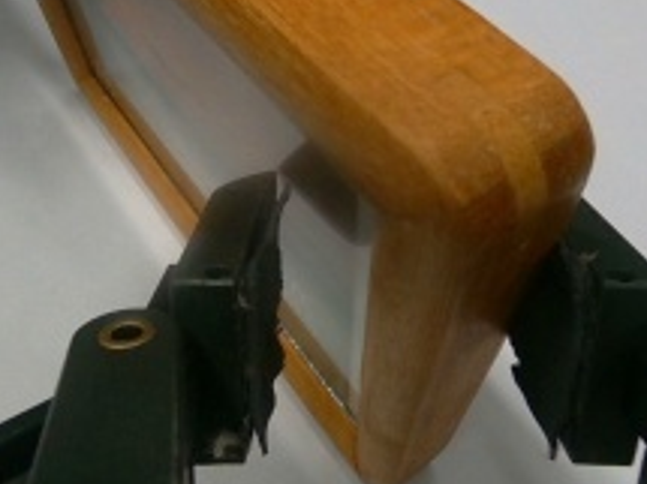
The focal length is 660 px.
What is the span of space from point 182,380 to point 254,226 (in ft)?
0.081

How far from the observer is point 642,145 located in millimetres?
248

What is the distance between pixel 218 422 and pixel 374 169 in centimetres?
3.6

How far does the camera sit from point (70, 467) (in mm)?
55

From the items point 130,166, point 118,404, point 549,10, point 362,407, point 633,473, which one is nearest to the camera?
point 118,404

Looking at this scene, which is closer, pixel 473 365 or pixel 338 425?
pixel 473 365

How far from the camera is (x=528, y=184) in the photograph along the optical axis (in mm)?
67

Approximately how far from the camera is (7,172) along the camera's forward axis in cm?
20.4

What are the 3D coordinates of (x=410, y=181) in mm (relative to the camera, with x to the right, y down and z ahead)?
(9, -6, 64)

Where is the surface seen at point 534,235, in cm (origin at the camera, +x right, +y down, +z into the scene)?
(2.4, -0.1, 7.4)

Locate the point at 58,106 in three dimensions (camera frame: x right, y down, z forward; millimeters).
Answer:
(-92, -47, 224)

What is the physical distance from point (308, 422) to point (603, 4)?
0.845 ft

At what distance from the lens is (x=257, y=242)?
0.083 metres

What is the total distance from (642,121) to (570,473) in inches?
6.06

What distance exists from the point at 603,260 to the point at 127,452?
5.6 centimetres

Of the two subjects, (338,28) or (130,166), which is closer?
(338,28)

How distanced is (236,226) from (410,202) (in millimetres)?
27

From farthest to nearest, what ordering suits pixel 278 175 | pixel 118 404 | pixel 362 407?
1. pixel 362 407
2. pixel 278 175
3. pixel 118 404

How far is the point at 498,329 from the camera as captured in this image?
0.092 m

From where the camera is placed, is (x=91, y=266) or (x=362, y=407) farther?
(x=91, y=266)

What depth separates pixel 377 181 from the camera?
6.7 cm

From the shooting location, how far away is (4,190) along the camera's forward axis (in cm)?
19.9

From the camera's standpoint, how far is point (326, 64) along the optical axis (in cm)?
7.0
